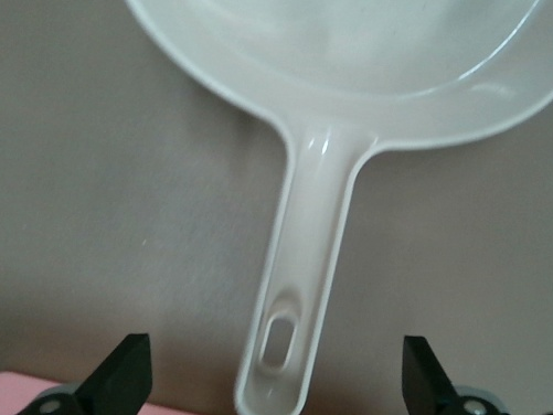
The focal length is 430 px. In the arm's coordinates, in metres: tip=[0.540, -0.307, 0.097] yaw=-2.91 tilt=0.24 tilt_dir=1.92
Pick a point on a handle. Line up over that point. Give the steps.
Handle: pixel (298, 295)
Going straight down, the gripper lands at: (278, 318)
Offset right in the image ≈ 0.009 m
Offset up in the image ≈ 0.010 m
Image right, in the arm's axes = (cos(yaw), sin(yaw)) = (cos(-2.91), sin(-2.91)) = (-0.973, -0.230)
Image up, in the arm's axes = (-sin(yaw), cos(yaw)) = (0.230, -0.973)
Move = offset right · image right + offset up · image up = 0.009 · (-0.973, -0.230) + 0.010 · (0.230, -0.973) = (-0.006, -0.012) m
Target = tip + move = (0.540, -0.307) + (-0.006, -0.012) = (0.534, -0.319) m
Distance to move = √((-0.006)² + (-0.012)²) = 0.013 m
Lined up before the move (within 0.02 m)? 0.013 < 0.02, so yes
